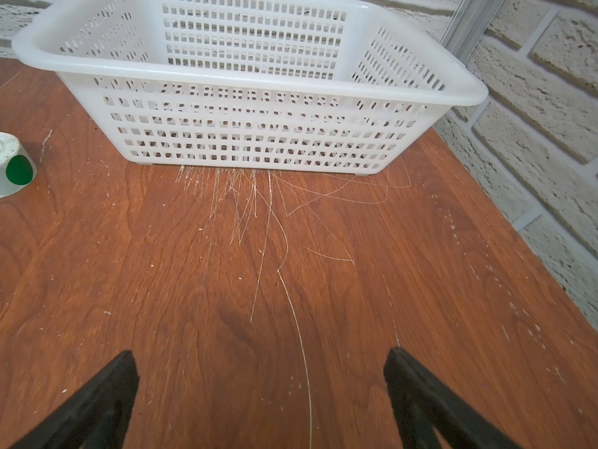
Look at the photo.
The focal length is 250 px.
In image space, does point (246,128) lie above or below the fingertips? above
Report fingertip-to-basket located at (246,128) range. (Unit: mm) 170
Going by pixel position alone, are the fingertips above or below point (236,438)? above
